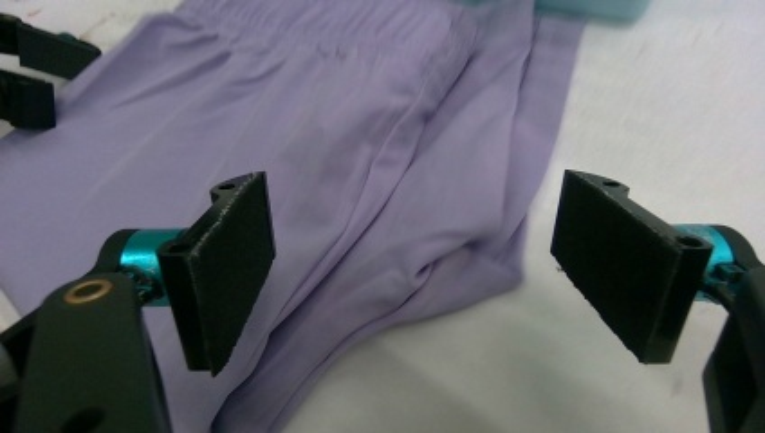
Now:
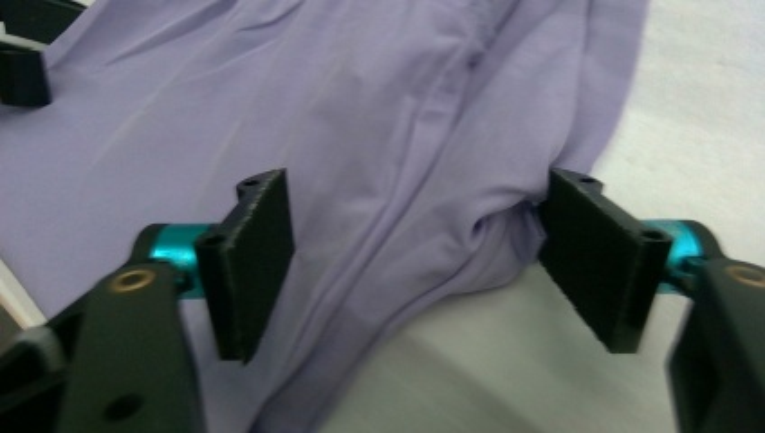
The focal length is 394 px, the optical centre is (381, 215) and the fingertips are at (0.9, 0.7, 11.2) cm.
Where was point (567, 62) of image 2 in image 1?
[502, 125]
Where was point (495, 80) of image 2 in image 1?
[443, 136]
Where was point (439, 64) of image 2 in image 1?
[393, 119]
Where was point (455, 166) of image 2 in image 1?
[408, 206]
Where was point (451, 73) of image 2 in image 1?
[404, 126]
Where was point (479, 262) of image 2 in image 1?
[424, 296]
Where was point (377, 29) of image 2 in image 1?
[345, 89]
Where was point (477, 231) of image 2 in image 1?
[422, 271]
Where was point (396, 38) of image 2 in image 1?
[356, 97]
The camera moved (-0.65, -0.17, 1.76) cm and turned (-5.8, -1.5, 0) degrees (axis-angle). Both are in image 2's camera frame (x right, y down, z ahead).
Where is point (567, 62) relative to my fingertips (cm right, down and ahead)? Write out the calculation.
In image 1: (502, 125)
Lens distortion: small
Without the rotation = (502, 125) rotated by (5.8, 1.5, 0) degrees = (517, 81)
Disparity in x = 517 - 567 = -50 px
Pixels from centre = 517 - 381 = 136 px
Depth = (focal length * move right - pixels from centre * move ahead) / disparity = (394 * (-0.65) - 136 * 1.76) / (-50) = (-256.1 - 239.36) / (-50) = -495.46 / (-50) = 9.9 cm
Right of the camera = (x - centre x) * depth / focal length = (567 - 381) * 9.9 / 394 = 4.7 cm
Down from the camera = (y - centre y) * depth / focal length = (62 - 215) * 9.9 / 394 = -3.8 cm
Offset = (right, down, depth) - fingertips = (4.7, -3.8, 9.9) - (0.9, 0.7, 11.2) = (3.8, -4.5, -1.3) cm
Would closing now pinch that exact spot? no
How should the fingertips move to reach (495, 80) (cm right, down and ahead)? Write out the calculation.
In image 1: (443, 136)
Lens distortion: small
Without the rotation = (443, 136) rotated by (5.8, 1.5, 0) degrees = (455, 93)
Disparity in x = 455 - 495 = -40 px
Pixels from centre = 455 - 381 = 74 px
Depth = (focal length * move right - pixels from centre * move ahead) / disparity = (394 * (-0.65) - 74 * 1.76) / (-40) = (-256.1 - 130.24) / (-40) = -386.34 / (-40) = 9.7 cm
Right of the camera = (x - centre x) * depth / focal length = (495 - 381) * 9.7 / 394 = 2.8 cm
Down from the camera = (y - centre y) * depth / focal length = (80 - 215) * 9.7 / 394 = -3.3 cm
Offset = (right, down, depth) - fingertips = (2.8, -3.3, 9.7) - (0.9, 0.7, 11.2) = (1.9, -4.0, -1.5) cm
Would closing now pinch that exact spot? no
